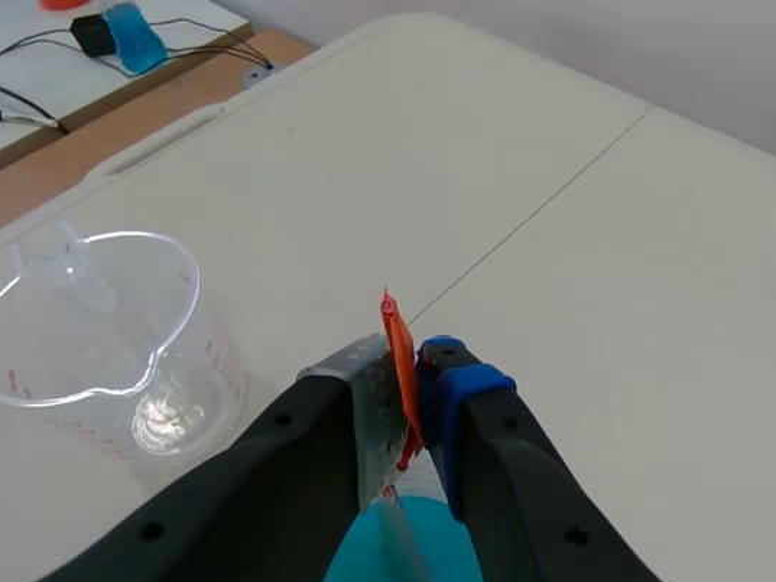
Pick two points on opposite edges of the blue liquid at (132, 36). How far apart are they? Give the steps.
Actual span: about 5.8 cm
Endpoints: (115, 46), (150, 27)
Span in the image = sqrt((150 - 115)^2 + (46 - 27)^2) = 40 px
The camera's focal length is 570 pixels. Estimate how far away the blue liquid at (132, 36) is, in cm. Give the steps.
Depth = focal length * actual span / span in the image = 570 * 5.8 / 40 = 82.7 cm
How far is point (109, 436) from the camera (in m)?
0.24
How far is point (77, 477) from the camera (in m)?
0.29
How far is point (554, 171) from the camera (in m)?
0.40
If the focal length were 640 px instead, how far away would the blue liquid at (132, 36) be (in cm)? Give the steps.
Depth = focal length * actual span / span in the image = 640 * 5.8 / 40 = 92.8 cm
